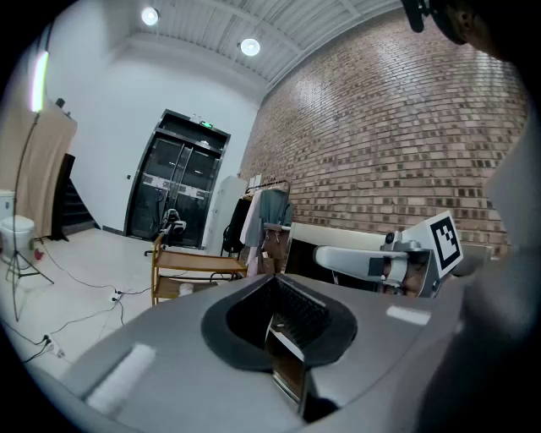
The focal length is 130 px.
Estimate the camera's range to the point at (188, 205). -> around 9.8 ft
Camera distance of the point at (254, 236)? -> around 3.5 ft
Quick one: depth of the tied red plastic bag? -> I don't see any tied red plastic bag in this image.
I need to know: is the cart nearer the camera than the point at (176, 250) is? -> yes
